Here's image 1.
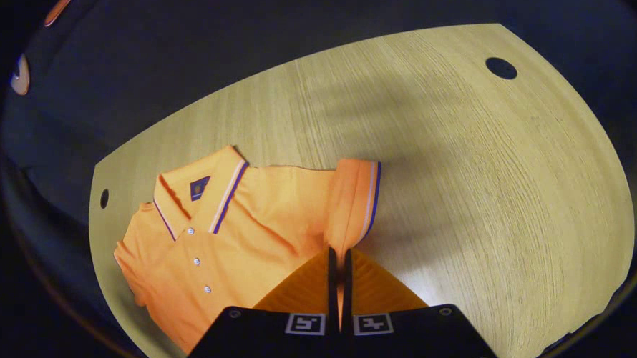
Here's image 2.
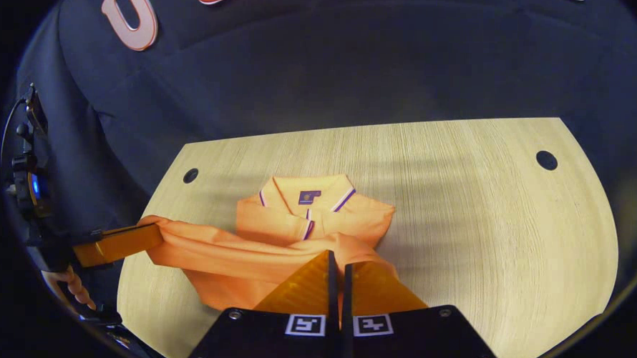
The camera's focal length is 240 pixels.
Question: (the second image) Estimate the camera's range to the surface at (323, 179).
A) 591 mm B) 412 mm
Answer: B

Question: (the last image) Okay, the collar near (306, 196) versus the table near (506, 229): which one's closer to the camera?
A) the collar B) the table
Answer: B

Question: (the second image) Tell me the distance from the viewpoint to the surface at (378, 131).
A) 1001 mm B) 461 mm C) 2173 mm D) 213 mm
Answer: B

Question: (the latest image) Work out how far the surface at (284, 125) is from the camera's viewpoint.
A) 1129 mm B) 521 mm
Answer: B

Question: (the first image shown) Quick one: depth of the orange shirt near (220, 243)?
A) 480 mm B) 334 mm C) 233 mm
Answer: C

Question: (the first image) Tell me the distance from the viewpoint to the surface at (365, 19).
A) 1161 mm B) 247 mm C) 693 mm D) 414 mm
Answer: B

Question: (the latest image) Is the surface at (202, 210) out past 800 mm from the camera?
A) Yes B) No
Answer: B

